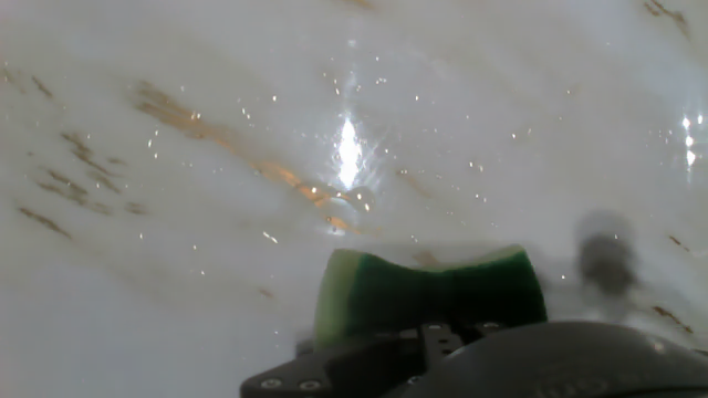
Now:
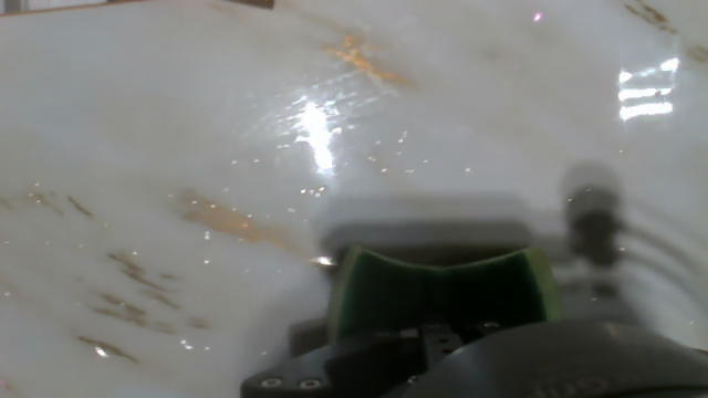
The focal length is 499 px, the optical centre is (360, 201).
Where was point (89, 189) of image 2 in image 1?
[53, 71]
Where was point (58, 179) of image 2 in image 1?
[26, 59]
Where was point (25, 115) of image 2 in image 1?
out of view
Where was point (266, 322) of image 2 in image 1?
[201, 217]
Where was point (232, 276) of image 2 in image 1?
[175, 169]
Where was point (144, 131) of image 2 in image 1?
[112, 23]
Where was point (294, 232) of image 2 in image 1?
[240, 135]
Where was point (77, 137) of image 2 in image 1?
[51, 23]
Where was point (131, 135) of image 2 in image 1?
[99, 26]
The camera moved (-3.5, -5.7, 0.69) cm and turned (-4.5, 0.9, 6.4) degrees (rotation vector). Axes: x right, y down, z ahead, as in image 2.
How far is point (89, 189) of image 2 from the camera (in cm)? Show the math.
In image 1: (53, 71)
Lens distortion: small
With the camera's turn undone = (53, 71) rotated by (4.5, -0.9, -6.4) degrees = (20, 64)
Parallax in y = 64 - 189 = -125 px
Pixels from centre = 64 - 201 = -137 px
Depth = (focal length * move down - pixels from centre * move ahead) / parallax = (499 * (-5.7) - (-137) * 0.69) / (-125) = (-2844.3 - (-94.53)) / (-125) = -2749.77 / (-125) = 22.0 cm
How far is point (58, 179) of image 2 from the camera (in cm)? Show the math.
In image 1: (26, 59)
Lens distortion: small
With the camera's turn undone = (26, 59) rotated by (4.5, -0.9, -6.4) degrees = (-10, 54)
Parallax in y = 54 - 179 = -125 px
Pixels from centre = 54 - 201 = -147 px
Depth = (focal length * move down - pixels from centre * move ahead) / parallax = (499 * (-5.7) - (-147) * 0.69) / (-125) = (-2844.3 - (-101.43)) / (-125) = -2742.87 / (-125) = 21.9 cm
